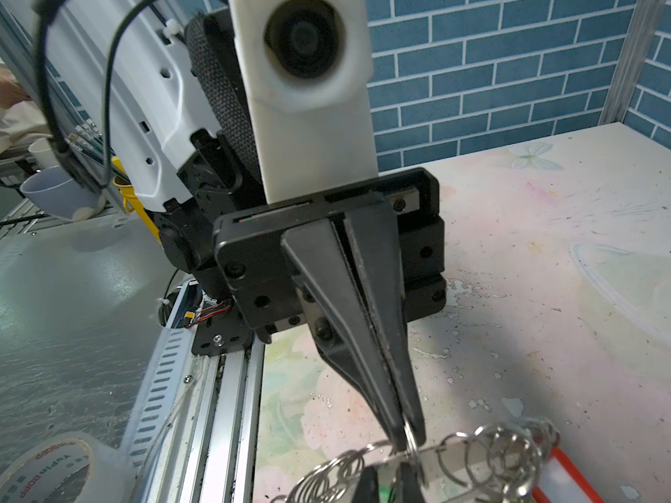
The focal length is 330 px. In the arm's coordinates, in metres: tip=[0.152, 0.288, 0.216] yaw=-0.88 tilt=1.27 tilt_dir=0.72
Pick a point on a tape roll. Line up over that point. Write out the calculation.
Tape roll: pixel (39, 498)
Spot straight below the gripper: below the image
Offset right in the image ≈ -0.327 m
Offset up in the image ≈ 0.063 m
Image right, in the arm's axes = (cos(yaw), sin(yaw)) = (cos(-0.88), sin(-0.88)) = (0.637, -0.771)
Image up, in the arm's axes = (-sin(yaw), cos(yaw)) = (0.771, 0.637)
Move = offset right · image right + offset up · image up = -0.327 · (0.637, -0.771) + 0.063 · (0.771, 0.637) = (-0.160, 0.292) m
New position = tip + move = (0.152, 0.288) + (-0.160, 0.292) = (-0.008, 0.580) m
Length of the move = √((-0.160)² + 0.292²) = 0.333 m
Lined up to begin with (within 0.02 m)? 0.333 ≥ 0.02, so no
